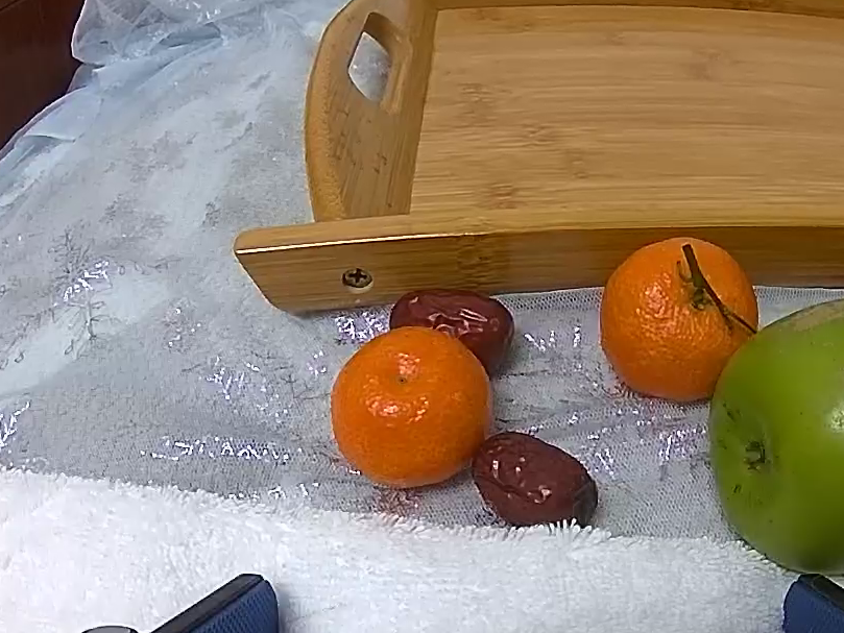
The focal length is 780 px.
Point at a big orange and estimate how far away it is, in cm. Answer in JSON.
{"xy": [414, 396], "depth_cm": 16.5}
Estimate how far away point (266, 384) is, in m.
0.199
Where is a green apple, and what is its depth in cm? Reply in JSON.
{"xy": [843, 415], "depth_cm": 13.8}
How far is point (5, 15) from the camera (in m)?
0.356
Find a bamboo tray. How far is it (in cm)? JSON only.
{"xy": [553, 123], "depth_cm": 27.8}
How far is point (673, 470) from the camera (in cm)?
18.1
